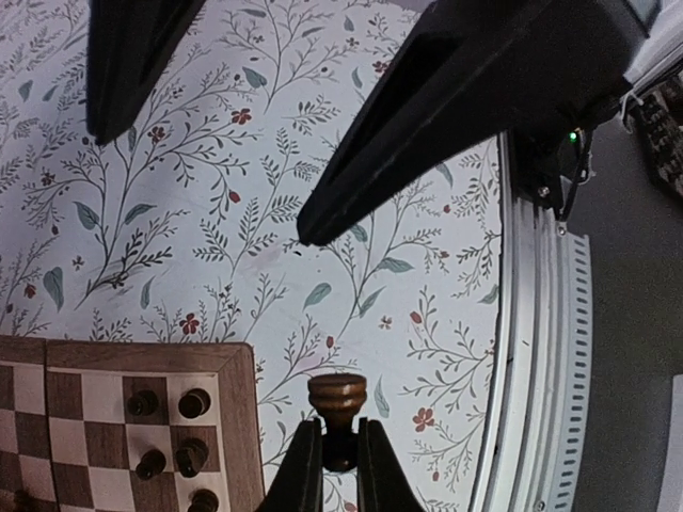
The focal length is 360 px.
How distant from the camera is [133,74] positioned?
0.202ft

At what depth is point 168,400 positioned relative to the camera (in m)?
0.194

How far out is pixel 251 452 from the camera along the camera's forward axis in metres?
0.196

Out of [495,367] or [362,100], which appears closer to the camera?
[495,367]

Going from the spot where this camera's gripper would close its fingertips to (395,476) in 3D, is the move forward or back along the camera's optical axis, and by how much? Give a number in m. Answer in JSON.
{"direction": "back", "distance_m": 0.029}

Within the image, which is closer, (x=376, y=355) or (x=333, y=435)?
(x=333, y=435)

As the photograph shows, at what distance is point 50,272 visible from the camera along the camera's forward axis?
0.716 feet

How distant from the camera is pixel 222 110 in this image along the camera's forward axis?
11.59 inches

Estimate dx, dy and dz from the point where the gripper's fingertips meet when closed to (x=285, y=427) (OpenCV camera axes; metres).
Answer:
(-0.037, 0.069, 0.134)

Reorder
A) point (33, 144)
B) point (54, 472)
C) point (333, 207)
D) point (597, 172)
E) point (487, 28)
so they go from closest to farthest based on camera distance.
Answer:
1. point (487, 28)
2. point (333, 207)
3. point (54, 472)
4. point (33, 144)
5. point (597, 172)

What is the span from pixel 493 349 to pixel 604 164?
33.8 centimetres

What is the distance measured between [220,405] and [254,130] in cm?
21.9

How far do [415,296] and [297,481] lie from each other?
0.228 meters

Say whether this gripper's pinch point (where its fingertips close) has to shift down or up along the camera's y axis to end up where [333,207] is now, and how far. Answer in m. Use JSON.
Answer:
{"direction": "up", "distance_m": 0.061}

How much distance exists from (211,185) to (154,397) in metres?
0.163

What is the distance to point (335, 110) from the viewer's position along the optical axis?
32.0 centimetres

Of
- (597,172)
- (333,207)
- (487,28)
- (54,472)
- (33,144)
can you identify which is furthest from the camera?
(597,172)

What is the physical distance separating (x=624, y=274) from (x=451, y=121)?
0.445 metres

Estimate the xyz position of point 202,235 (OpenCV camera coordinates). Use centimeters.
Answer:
(-10.1, -1.2, 25.7)

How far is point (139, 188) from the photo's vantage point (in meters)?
0.256

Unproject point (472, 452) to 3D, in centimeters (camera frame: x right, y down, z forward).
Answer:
(10.7, 16.2, 24.9)

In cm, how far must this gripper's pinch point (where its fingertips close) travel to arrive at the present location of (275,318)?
16.3

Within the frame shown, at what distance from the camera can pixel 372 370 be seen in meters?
0.254

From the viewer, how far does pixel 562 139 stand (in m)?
0.332

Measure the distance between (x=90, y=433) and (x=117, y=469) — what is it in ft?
0.094

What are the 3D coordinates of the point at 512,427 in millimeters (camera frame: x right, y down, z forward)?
(149, 151, 262)

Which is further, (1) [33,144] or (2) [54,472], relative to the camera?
(1) [33,144]
